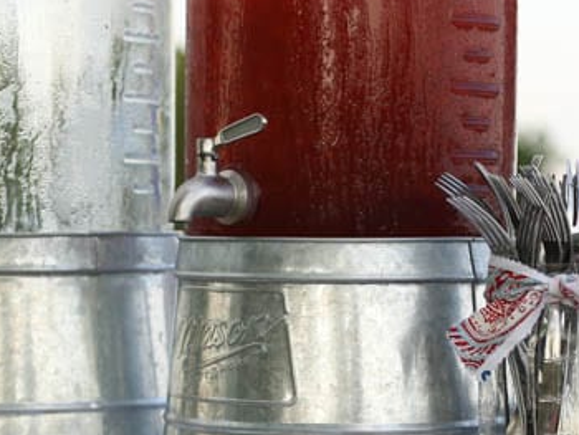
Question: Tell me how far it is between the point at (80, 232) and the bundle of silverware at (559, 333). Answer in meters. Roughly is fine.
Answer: 0.4

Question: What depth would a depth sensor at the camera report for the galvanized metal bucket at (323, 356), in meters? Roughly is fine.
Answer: 1.8

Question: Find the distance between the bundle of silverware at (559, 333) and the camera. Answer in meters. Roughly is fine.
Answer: 1.8

